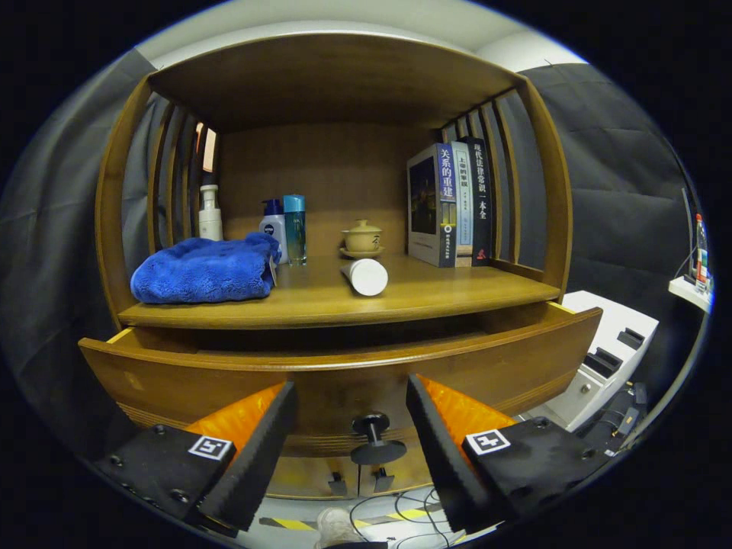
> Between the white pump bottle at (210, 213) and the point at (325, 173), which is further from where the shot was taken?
the point at (325, 173)
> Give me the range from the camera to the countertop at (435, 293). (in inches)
10.2 inches
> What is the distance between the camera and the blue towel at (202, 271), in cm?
21.4 centimeters
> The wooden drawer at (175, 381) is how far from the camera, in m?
0.122 meters
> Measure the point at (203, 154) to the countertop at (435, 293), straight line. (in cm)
50.6 centimeters
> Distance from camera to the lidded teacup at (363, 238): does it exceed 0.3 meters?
yes
